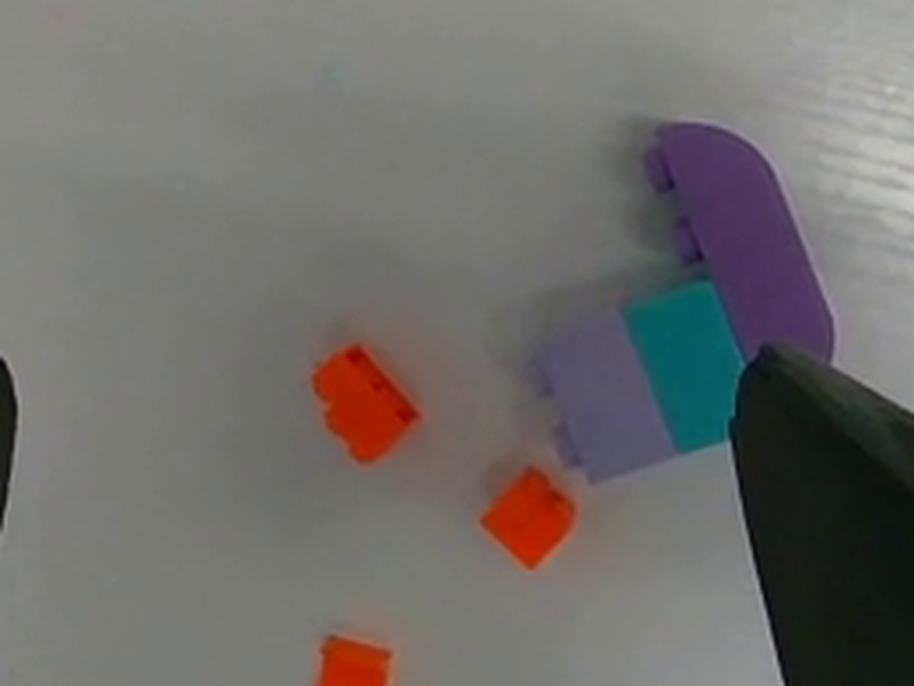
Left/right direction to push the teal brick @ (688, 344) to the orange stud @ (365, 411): left.
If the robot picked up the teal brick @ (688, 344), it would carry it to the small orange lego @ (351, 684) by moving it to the left in the frame.
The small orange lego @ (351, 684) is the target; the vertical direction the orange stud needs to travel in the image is down.
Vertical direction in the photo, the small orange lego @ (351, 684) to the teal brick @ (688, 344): up.
